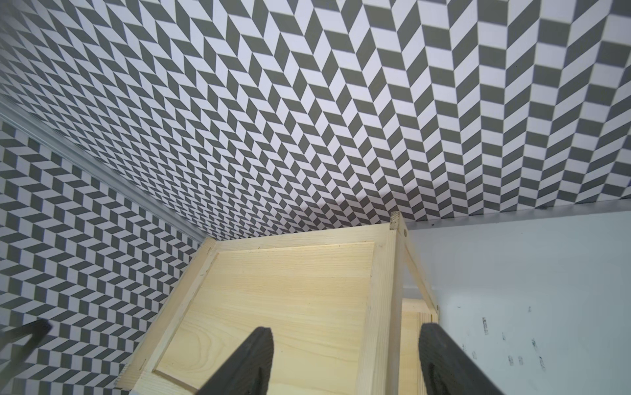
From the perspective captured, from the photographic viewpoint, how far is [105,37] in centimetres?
32.5

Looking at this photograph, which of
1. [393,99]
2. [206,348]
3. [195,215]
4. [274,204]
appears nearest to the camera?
[206,348]

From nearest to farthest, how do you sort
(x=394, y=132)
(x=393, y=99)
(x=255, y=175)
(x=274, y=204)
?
(x=393, y=99), (x=394, y=132), (x=255, y=175), (x=274, y=204)

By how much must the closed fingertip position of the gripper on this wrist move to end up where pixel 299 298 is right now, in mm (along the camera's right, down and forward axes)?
(-29, 32, 115)

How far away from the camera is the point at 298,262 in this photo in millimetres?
235

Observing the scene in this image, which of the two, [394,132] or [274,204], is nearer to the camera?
[394,132]

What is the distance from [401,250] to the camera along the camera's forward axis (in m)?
0.183

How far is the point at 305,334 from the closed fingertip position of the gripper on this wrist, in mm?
108

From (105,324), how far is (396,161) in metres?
0.806

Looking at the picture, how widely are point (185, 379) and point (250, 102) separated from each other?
1.112 ft

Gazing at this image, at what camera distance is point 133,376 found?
245mm

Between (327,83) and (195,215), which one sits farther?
(195,215)

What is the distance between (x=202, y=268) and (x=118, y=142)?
432 millimetres

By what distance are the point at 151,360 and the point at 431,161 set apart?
1.463 feet

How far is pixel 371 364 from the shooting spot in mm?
150

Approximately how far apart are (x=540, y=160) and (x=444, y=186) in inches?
4.95

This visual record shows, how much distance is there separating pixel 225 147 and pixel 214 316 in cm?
30.4

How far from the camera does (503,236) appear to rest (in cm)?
36.7

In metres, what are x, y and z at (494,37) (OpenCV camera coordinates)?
(0.169, -0.161, 0.225)

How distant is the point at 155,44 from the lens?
313 millimetres

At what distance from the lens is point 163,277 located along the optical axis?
69.6 cm

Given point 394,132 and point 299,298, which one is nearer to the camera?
point 299,298

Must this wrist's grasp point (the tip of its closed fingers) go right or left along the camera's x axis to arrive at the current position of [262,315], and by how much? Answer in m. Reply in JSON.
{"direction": "left", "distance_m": 0.067}

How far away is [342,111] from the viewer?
1.068ft

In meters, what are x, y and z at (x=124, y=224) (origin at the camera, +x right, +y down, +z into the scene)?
(-0.591, 0.052, 0.633)

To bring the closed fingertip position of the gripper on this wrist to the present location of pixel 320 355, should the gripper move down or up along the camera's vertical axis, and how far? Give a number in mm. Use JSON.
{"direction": "down", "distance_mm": 58}

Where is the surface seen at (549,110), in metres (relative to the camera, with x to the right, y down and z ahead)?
(0.264, -0.107, 0.263)
